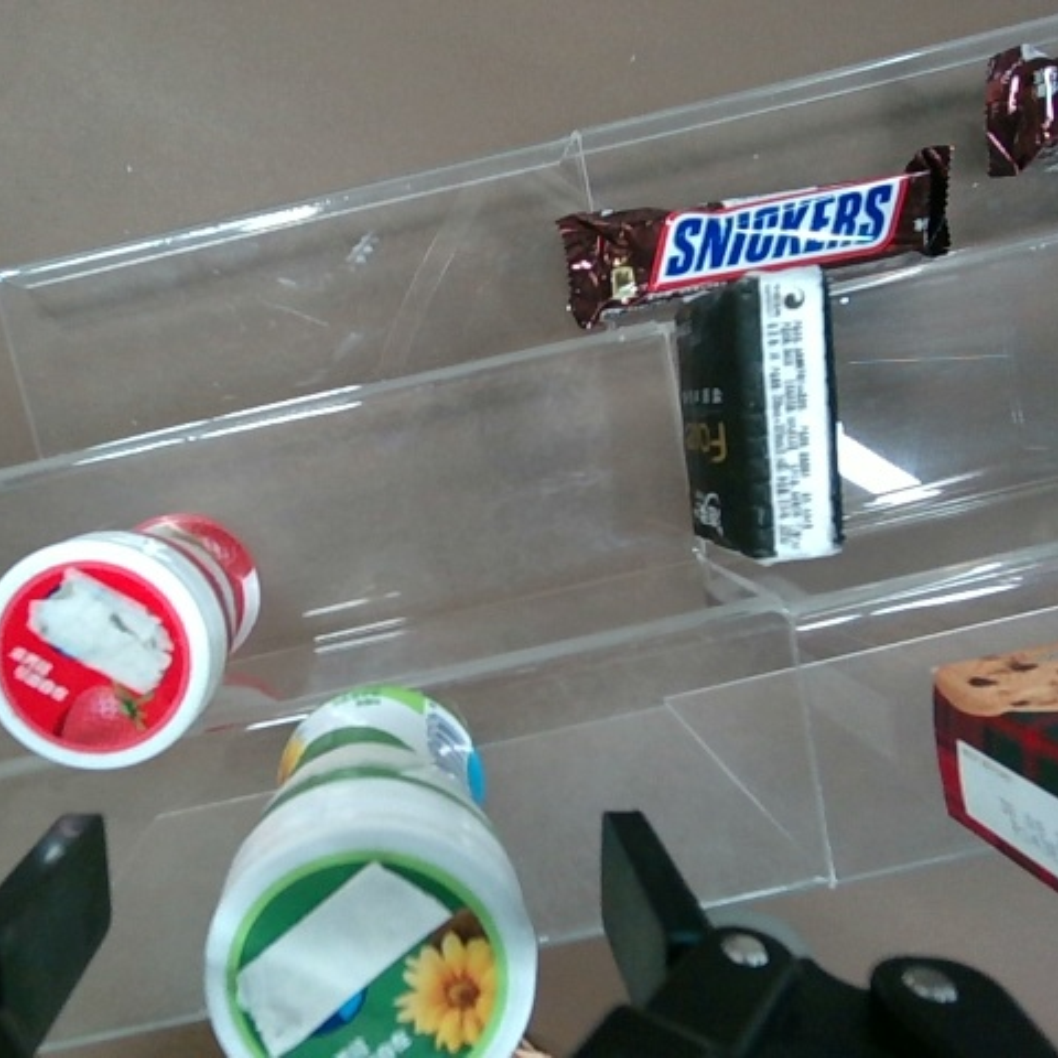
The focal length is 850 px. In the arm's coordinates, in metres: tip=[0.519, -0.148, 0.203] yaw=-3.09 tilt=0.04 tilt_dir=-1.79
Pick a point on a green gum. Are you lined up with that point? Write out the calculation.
Green gum: pixel (373, 907)
Where the gripper would land: (358, 821)
Gap right in the picture ~ 0.004 m
Gap up in the picture ~ -0.004 m
Picture right, in the arm's axes = (cos(yaw), sin(yaw)) = (cos(-3.09), sin(-3.09)) = (-0.999, -0.052)
Picture up, in the arm's axes = (-sin(yaw), cos(yaw)) = (0.052, -0.999)
Move = gap right * picture right + gap up * picture up = 0.004 * (-0.999, -0.052) + (-0.004) * (0.052, -0.999) = (-0.004, 0.004) m
Target = tip + move = (0.519, -0.148) + (-0.004, 0.004) = (0.515, -0.144) m
Length of the move = sqrt((-0.004)**2 + 0.004**2) = 0.006 m
Lined up (within 0.02 m)? 0.006 < 0.02, so yes
